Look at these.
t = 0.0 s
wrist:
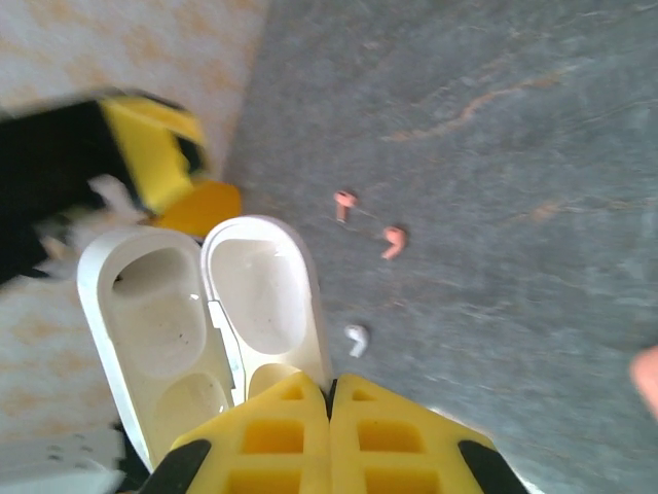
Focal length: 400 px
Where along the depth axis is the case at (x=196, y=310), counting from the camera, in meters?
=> roughly 0.105 m
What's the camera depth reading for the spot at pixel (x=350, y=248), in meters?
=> roughly 0.432 m
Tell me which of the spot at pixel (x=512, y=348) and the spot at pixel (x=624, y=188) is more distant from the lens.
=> the spot at pixel (x=512, y=348)
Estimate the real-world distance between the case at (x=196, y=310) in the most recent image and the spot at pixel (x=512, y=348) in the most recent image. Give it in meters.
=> roughly 0.256 m
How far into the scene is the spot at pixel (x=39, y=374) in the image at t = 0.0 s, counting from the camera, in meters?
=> roughly 0.705 m
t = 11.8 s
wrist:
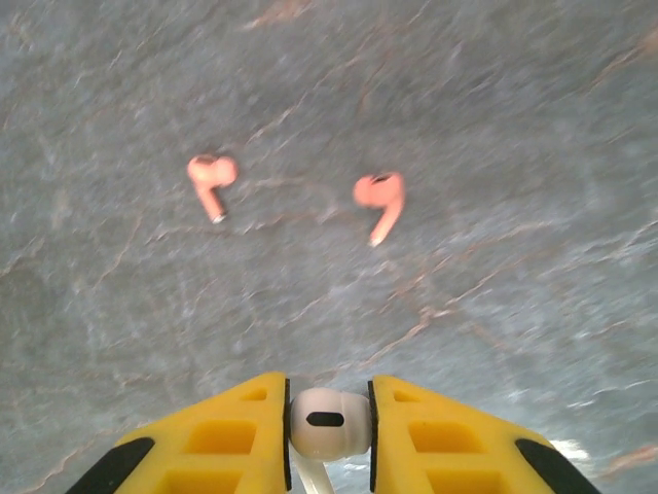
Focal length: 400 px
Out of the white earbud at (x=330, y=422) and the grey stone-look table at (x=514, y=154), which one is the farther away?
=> the grey stone-look table
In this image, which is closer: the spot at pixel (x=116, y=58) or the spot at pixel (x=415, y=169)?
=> the spot at pixel (x=415, y=169)
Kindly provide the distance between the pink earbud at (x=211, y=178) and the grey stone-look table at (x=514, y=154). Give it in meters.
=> roughly 0.142 m
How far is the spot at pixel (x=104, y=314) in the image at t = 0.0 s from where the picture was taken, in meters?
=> roughly 0.090 m
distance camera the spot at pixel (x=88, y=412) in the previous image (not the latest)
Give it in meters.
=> roughly 0.783 m
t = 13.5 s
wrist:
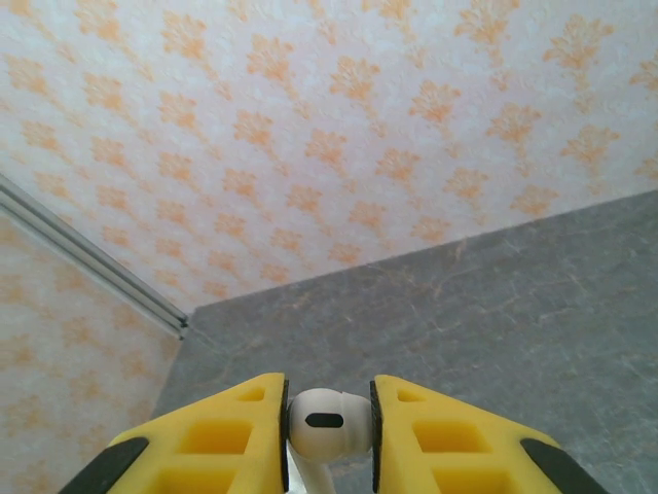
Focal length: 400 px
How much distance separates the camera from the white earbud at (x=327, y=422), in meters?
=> roughly 0.082 m
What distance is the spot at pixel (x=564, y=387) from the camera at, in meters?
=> roughly 0.402 m
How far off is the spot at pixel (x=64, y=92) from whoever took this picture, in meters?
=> roughly 0.501 m
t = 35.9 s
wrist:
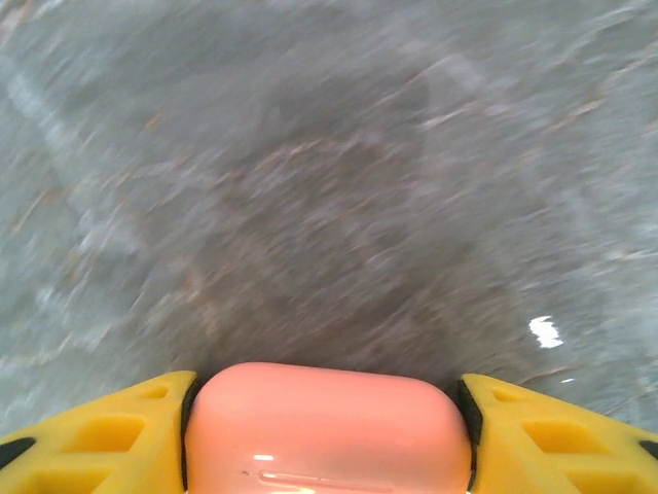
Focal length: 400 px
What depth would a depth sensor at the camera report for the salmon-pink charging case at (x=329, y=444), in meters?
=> roughly 0.074 m
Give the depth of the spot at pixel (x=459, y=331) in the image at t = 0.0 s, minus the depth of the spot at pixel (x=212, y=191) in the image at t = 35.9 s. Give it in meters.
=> 0.241 m
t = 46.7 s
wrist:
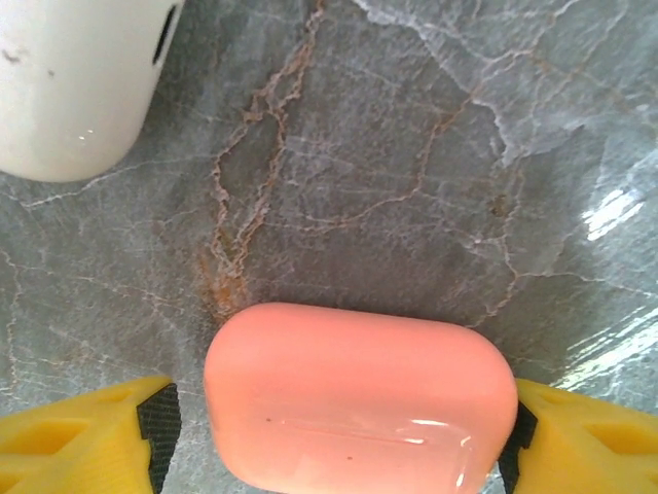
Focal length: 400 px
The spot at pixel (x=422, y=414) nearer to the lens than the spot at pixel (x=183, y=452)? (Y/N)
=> Y
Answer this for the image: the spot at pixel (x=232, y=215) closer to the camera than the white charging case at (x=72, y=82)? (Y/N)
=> N
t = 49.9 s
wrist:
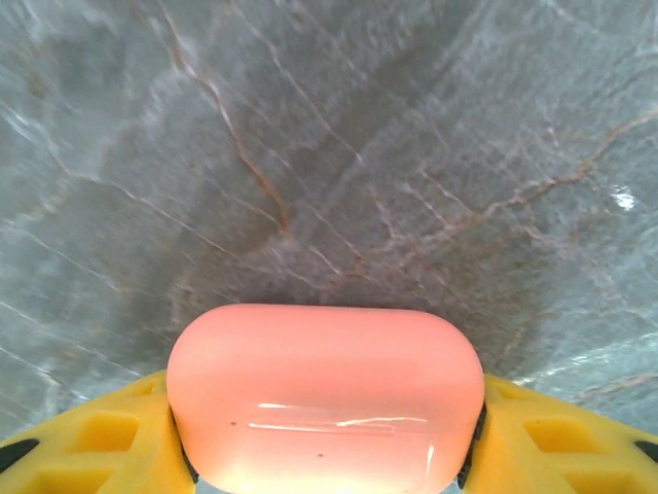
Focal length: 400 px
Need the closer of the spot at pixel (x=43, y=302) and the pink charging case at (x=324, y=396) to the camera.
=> the pink charging case at (x=324, y=396)
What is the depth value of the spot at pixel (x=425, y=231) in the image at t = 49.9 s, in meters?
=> roughly 0.077 m
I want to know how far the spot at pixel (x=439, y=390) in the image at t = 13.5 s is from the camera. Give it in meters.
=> roughly 0.464 m
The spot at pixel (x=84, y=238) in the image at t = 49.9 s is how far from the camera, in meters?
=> roughly 0.083 m
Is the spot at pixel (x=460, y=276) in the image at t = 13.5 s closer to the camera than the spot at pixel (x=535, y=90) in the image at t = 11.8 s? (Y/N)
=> N
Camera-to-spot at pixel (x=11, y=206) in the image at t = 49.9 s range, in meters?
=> roughly 0.080 m
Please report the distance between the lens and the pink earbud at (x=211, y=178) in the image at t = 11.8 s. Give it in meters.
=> roughly 0.196 m
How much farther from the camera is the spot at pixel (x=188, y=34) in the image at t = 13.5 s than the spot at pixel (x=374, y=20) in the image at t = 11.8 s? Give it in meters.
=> 0.242 m
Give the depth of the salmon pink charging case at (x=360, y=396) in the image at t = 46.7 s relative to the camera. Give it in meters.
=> roughly 0.070 m
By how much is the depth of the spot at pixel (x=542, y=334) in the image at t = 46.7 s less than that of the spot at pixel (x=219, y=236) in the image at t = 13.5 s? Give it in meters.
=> 0.582 m
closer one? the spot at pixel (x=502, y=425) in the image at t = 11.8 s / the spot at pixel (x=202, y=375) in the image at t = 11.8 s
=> the spot at pixel (x=502, y=425) in the image at t = 11.8 s
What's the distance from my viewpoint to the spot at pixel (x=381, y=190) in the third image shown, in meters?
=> roughly 0.553 m
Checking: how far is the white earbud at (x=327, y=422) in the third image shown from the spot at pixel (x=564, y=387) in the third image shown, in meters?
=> roughly 0.412 m
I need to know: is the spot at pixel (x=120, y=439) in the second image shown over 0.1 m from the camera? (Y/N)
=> N
